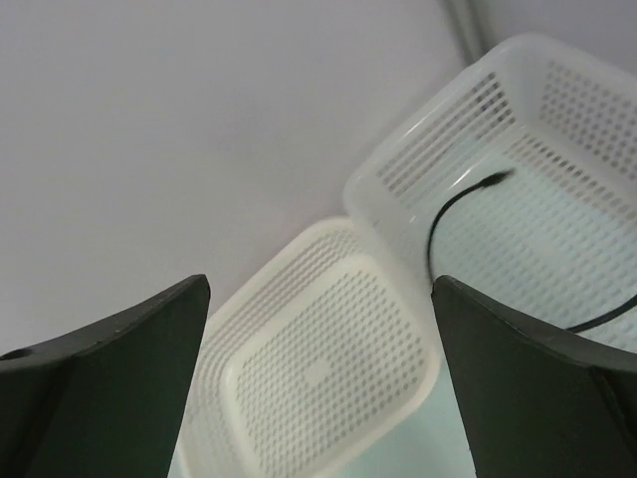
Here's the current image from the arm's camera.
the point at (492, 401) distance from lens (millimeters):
99
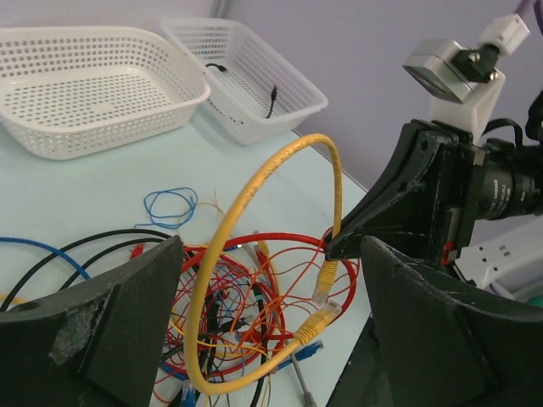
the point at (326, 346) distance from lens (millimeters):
504
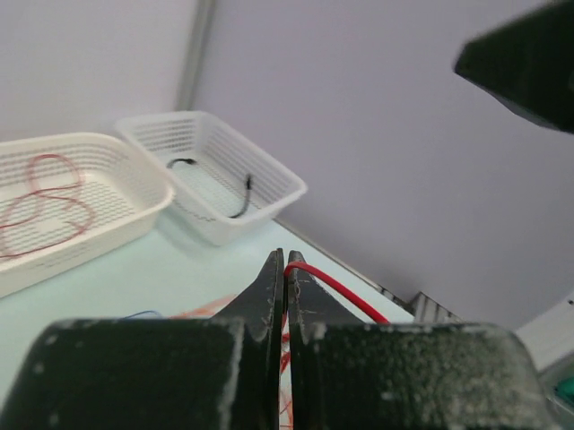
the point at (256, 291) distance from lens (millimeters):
99
